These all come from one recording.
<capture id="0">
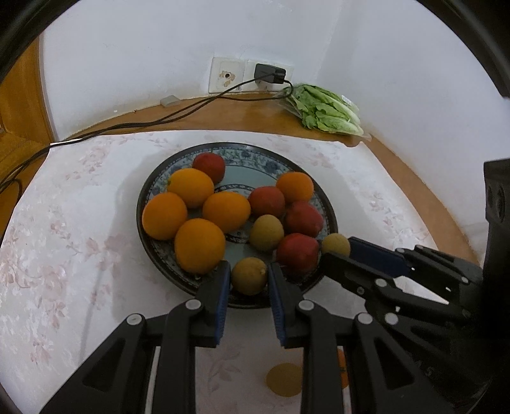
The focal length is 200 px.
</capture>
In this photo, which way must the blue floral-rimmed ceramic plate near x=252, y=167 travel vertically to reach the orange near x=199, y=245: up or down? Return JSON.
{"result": "down"}

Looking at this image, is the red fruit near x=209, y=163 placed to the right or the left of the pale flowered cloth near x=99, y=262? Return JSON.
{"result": "right"}

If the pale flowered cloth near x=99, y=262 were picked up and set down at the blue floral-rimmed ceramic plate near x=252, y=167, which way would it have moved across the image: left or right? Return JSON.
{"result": "right"}

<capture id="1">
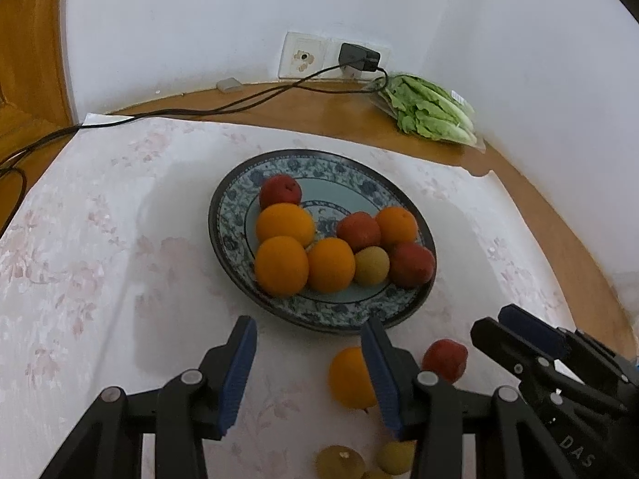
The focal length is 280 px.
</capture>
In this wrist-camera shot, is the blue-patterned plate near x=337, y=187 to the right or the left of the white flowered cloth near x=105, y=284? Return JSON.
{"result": "right"}

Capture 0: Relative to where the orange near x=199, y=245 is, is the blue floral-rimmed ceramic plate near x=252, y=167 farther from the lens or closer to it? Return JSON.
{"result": "farther"}

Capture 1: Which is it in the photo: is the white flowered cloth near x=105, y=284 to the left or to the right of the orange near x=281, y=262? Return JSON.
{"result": "left"}

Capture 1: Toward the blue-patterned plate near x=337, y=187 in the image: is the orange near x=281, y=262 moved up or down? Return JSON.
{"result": "up"}

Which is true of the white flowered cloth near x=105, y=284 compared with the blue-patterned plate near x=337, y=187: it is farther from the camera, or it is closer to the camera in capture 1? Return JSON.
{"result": "closer"}

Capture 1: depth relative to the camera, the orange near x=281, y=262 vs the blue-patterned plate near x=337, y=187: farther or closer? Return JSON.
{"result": "closer"}

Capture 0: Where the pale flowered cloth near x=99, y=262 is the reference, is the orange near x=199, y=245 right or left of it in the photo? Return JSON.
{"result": "right"}

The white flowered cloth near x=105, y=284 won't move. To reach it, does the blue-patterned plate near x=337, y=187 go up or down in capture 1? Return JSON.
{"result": "down"}

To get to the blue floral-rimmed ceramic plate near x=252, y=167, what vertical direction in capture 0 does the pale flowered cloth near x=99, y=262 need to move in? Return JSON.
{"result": "up"}

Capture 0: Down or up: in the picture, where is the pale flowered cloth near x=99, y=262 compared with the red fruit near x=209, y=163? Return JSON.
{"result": "down"}

